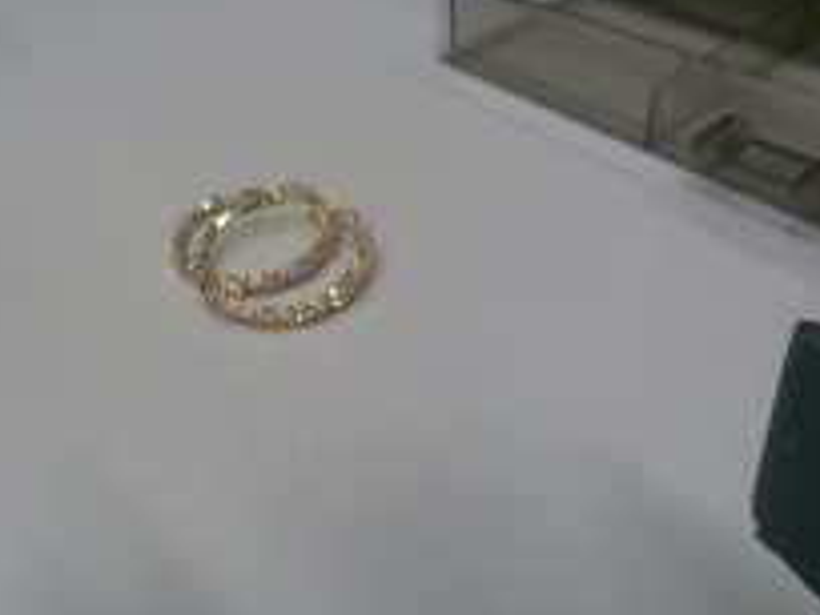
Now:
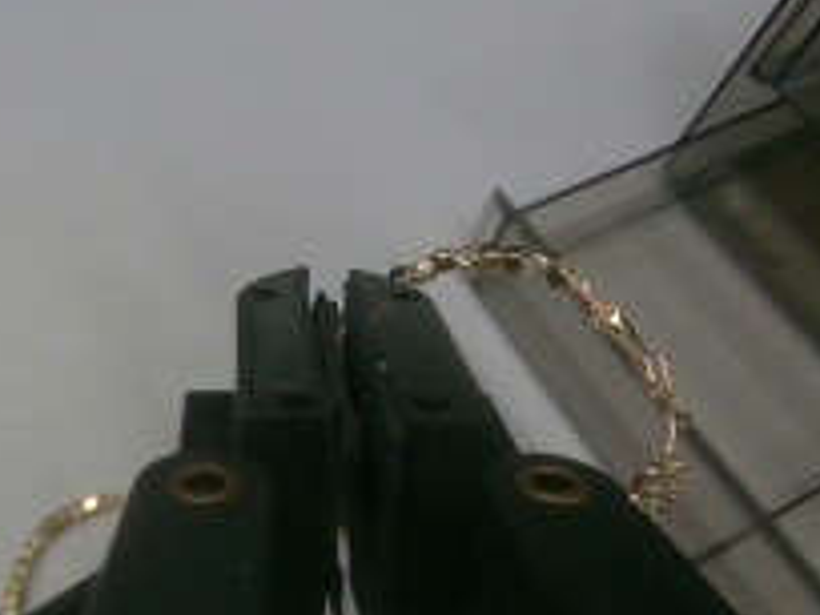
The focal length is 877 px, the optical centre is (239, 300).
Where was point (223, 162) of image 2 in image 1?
[257, 53]
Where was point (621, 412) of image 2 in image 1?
[573, 73]
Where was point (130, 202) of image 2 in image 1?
[199, 83]
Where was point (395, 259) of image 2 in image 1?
[394, 67]
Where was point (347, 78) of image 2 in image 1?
out of view
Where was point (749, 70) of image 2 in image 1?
out of view
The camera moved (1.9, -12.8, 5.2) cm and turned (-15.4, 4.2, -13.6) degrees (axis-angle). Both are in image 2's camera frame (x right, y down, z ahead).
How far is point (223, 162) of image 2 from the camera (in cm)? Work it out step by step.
In image 1: (257, 53)
Lens distortion: small
With the camera's turn undone = (257, 53) rotated by (15.4, -4.2, 13.6) degrees = (286, -222)
Disparity in y = -222 − 162 = -384 px
Pixels from centre = -222 − 300 = -522 px
Depth = (focal length × move down − pixels from centre × move ahead) ÷ disparity = (877 × (-12.8) − (-522) × 5.2) ÷ (-384) = (-11225.6 − (-2714.4)) ÷ (-384) = -8511.2 ÷ (-384) = 22.2 cm
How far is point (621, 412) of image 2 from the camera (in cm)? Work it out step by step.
In image 1: (573, 73)
Lens distortion: small
With the camera's turn undone = (573, 73) rotated by (15.4, -4.2, 13.6) degrees = (606, -102)
Disparity in y = -102 − 412 = -514 px
Pixels from centre = -102 − 300 = -402 px
Depth = (focal length × move down − pixels from centre × move ahead) ÷ disparity = (877 × (-12.8) − (-402) × 5.2) ÷ (-514) = (-11225.6 − (-2090.4)) ÷ (-514) = -9135.2 ÷ (-514) = 17.8 cm
